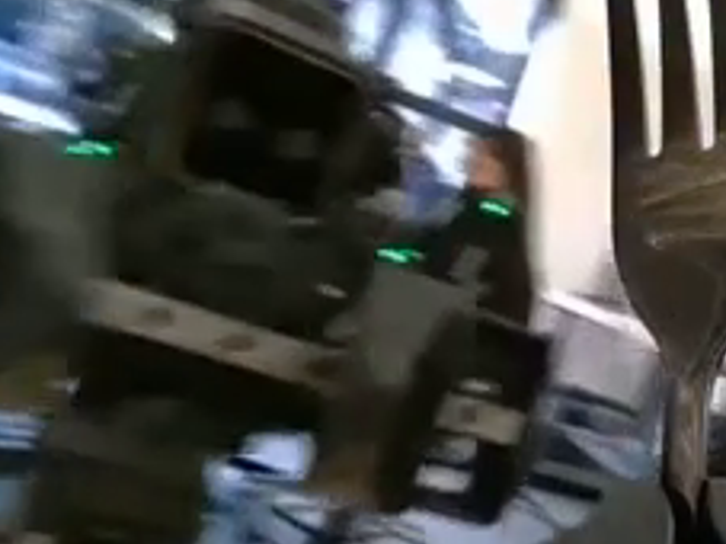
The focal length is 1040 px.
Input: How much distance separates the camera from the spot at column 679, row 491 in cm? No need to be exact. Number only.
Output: 10
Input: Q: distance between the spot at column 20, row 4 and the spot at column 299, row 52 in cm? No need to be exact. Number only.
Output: 425
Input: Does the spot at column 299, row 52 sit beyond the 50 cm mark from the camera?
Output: no
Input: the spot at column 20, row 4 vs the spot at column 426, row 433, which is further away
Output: spot at column 20, row 4
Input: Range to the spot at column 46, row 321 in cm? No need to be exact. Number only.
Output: 24
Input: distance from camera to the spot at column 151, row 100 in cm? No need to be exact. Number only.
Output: 29
